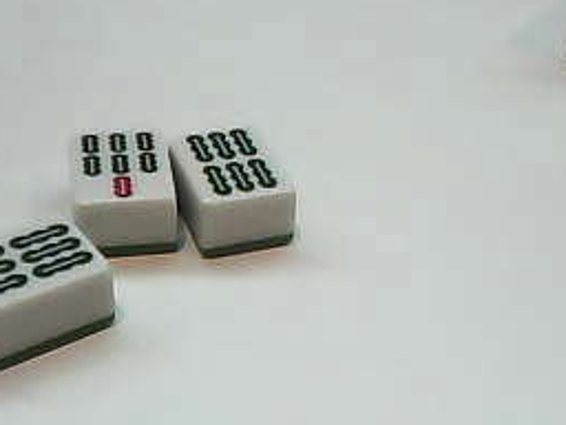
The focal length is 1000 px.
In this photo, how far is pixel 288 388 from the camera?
0.282m

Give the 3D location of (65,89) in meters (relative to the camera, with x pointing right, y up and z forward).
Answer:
(-0.089, 0.050, 0.417)

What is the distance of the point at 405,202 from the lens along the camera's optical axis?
1.187 ft

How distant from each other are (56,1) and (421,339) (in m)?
0.276

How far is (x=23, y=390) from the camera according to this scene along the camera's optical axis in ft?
0.909

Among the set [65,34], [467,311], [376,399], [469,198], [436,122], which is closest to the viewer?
[376,399]

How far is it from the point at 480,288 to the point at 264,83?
0.501 ft

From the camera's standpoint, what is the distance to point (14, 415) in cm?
27.0

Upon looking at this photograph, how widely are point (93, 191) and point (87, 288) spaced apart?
0.043 meters

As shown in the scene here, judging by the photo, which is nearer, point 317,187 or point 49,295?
point 49,295

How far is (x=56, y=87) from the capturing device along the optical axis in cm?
41.8

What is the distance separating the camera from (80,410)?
0.891 feet

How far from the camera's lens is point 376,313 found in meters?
0.310

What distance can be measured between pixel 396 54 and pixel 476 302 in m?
0.175

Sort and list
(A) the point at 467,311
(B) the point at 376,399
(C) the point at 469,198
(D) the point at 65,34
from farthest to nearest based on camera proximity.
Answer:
1. (D) the point at 65,34
2. (C) the point at 469,198
3. (A) the point at 467,311
4. (B) the point at 376,399

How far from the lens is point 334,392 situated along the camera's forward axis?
28.1cm

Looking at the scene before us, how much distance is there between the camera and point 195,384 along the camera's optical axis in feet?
0.923

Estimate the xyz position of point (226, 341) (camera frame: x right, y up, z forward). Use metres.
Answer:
(-0.017, -0.038, 0.297)

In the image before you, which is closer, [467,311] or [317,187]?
[467,311]

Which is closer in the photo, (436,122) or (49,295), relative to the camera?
(49,295)

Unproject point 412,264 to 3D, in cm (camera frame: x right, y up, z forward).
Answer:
(4.3, -1.7, 33.2)

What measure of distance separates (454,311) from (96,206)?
4.61 inches

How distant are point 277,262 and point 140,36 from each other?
0.174m
